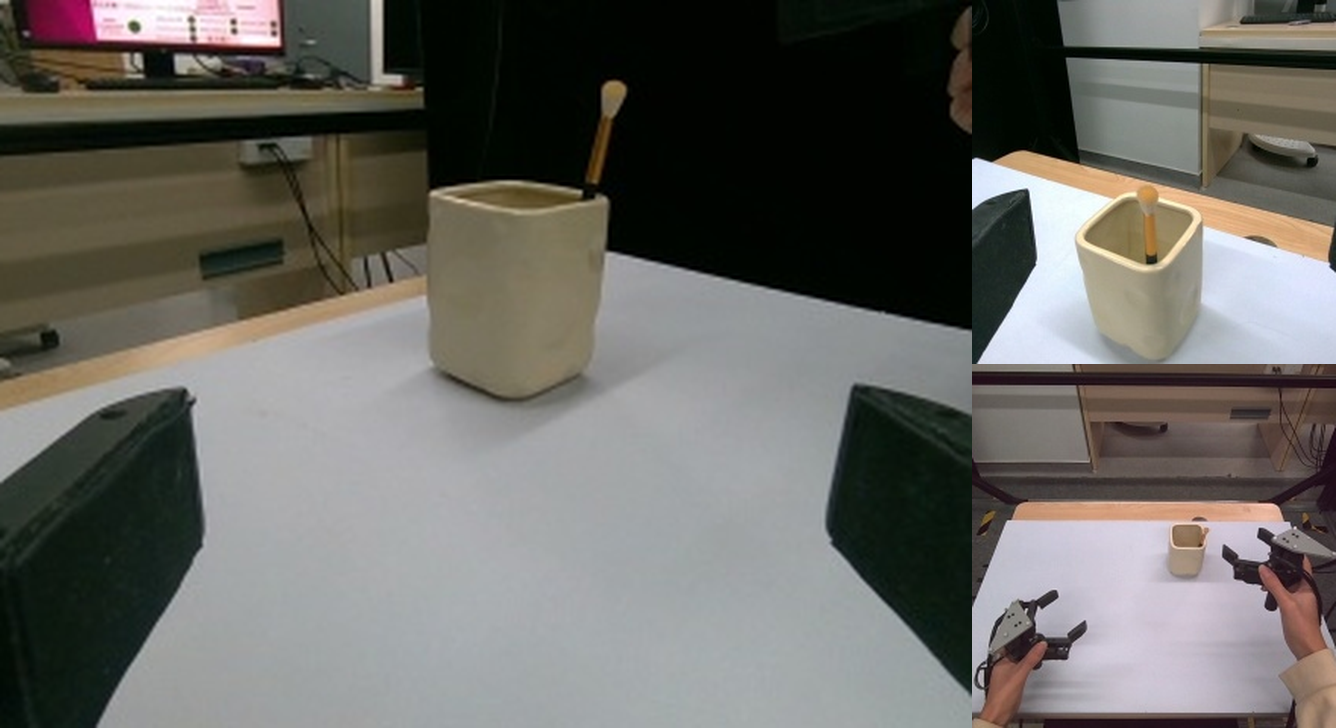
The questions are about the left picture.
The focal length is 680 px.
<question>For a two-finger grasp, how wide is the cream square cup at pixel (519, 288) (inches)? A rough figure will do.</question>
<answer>About 4in, judging by the image.</answer>
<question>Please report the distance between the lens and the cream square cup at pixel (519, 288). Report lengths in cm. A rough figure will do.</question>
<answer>It's 35cm away.</answer>
